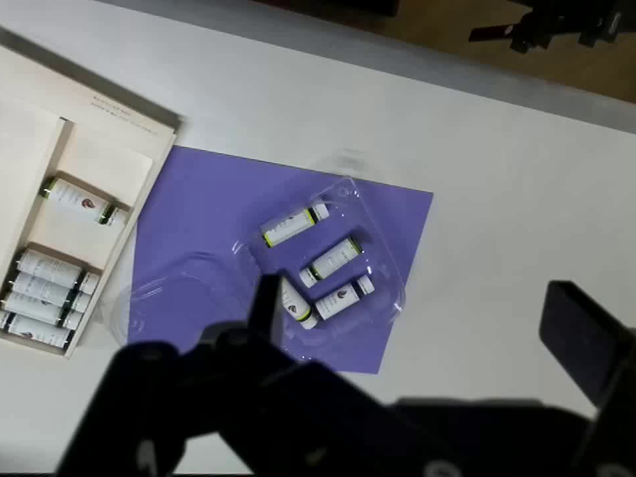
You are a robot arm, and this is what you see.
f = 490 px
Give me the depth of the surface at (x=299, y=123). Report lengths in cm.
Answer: 52.3 centimetres
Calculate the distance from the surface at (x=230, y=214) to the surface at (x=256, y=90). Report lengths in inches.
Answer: 5.4 inches
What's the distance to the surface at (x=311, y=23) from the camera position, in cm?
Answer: 49.0 centimetres
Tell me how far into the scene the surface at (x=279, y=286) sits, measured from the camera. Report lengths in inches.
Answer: 5.8 inches
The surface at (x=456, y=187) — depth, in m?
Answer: 0.589 metres
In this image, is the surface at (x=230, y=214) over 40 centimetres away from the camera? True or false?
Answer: True
